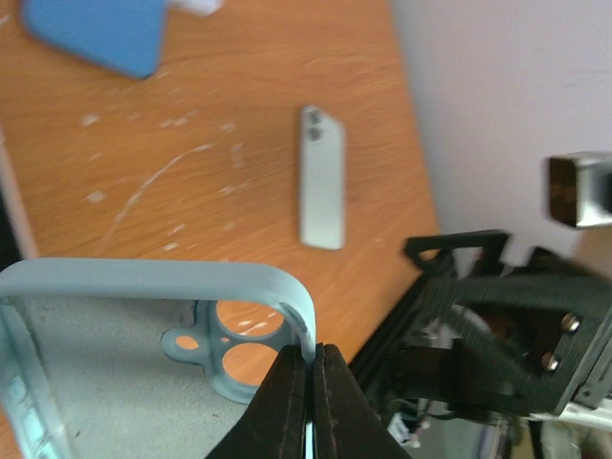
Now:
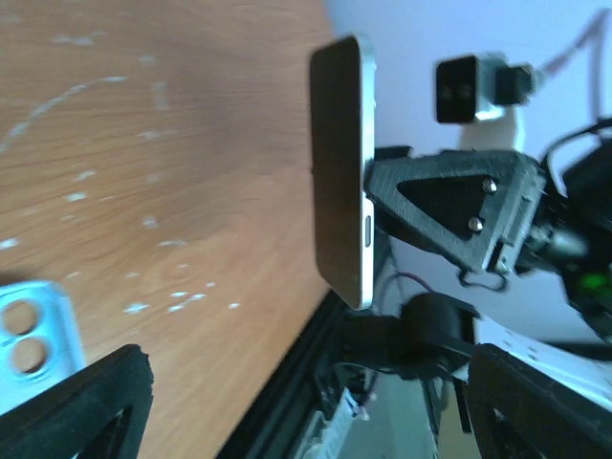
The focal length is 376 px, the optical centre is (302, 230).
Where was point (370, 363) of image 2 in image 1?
[422, 393]
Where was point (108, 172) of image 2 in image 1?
[194, 224]
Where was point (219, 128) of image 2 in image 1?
[287, 176]
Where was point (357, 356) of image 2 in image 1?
[409, 384]
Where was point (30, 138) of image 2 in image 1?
[141, 204]
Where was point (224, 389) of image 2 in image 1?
hidden
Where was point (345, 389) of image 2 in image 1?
[395, 415]
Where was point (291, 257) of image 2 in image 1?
[348, 288]
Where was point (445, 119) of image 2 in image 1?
moved
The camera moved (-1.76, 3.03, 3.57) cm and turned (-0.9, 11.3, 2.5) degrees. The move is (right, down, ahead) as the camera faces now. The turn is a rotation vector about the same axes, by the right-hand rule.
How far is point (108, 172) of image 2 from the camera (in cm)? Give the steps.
Match in image 1: (194, 224)
Lens distortion: small
Without the rotation = (194, 224) rotated by (0.9, -11.3, -2.5) degrees = (107, 224)
Parallax in y = 224 - 172 = 52 px
Pixels from centre = 224 - 230 = -6 px
Depth = (focal length × move down - pixels from centre × move ahead) / parallax = (376 × 3.03 - (-6) × 3.57) / 52 = (1139.28 - (-21.42)) / 52 = 1160.7 / 52 = 22.3 cm
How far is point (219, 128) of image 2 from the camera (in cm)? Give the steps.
Match in image 1: (287, 176)
Lens distortion: small
Without the rotation = (287, 176) rotated by (0.9, -11.3, -2.5) degrees = (208, 171)
Parallax in y = 171 - 128 = 43 px
Pixels from centre = 171 - 230 = -59 px
Depth = (focal length × move down - pixels from centre × move ahead) / parallax = (376 × 3.03 - (-59) × 3.57) / 43 = (1139.28 - (-210.63)) / 43 = 1349.91 / 43 = 31.4 cm
